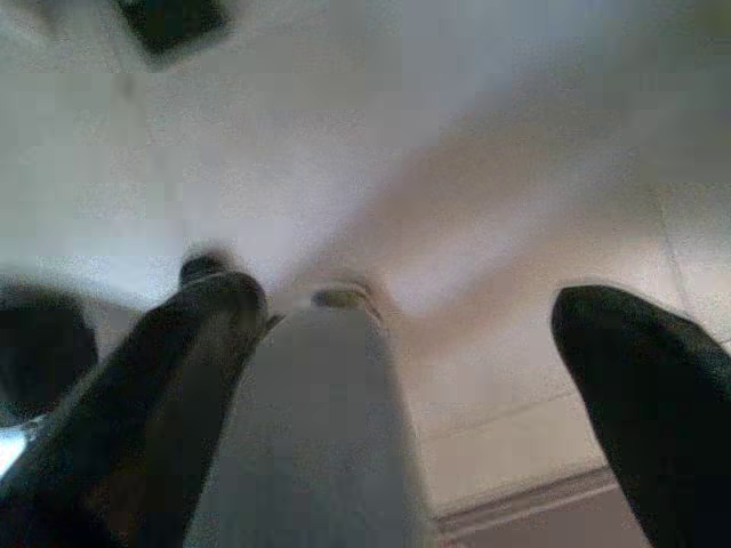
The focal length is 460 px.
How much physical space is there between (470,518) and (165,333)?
673 millimetres

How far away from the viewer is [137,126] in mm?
576

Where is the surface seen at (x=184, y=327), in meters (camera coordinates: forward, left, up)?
(0.070, 0.028, -0.009)

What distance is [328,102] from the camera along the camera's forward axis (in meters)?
0.559

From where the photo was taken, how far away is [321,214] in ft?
1.889

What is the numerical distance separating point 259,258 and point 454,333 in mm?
268

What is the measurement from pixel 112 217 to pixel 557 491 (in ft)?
2.275

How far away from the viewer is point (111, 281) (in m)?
0.608

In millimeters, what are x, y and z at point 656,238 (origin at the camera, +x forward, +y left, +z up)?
(578, -369, 37)

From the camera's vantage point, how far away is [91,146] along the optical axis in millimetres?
585

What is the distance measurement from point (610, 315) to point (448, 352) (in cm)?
53.1

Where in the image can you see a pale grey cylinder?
(321, 422)

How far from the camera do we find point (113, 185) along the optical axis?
1.936 feet

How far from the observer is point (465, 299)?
585mm

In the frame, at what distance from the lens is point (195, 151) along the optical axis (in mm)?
575
